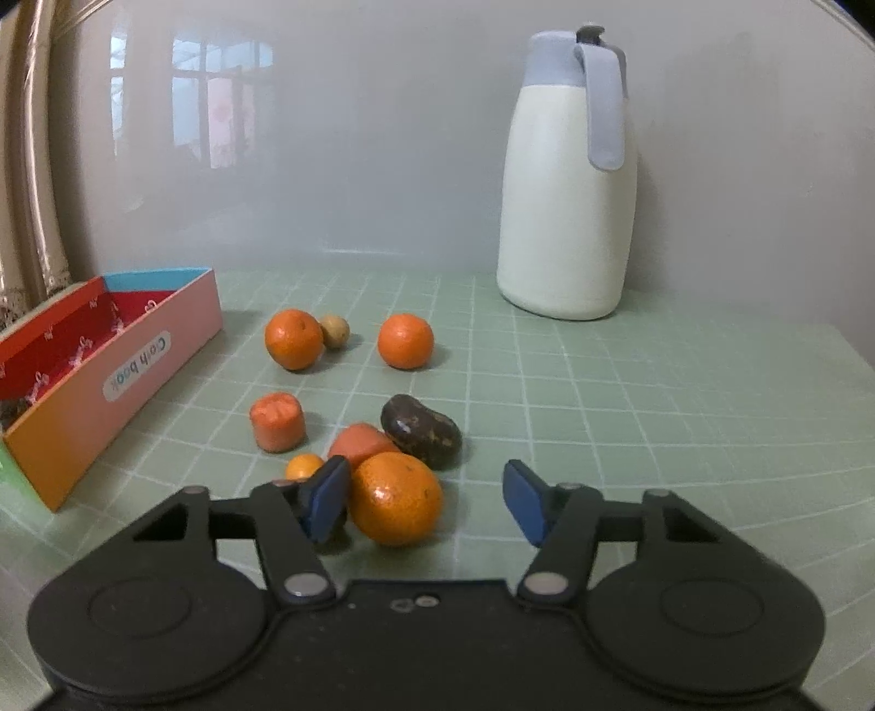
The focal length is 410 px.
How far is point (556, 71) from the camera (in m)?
0.253
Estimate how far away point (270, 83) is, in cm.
37.9
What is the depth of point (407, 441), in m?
0.183
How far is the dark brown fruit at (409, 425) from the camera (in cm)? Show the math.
Actual size ≈ 4.2 cm
Edges: (382, 410), (458, 452)
Apparent size = √((458 - 382)² + (452 - 410)²) = 87 px
Distance = focal length × actual size / apparent size = 410 × 4.2 / 87 = 19.8 cm
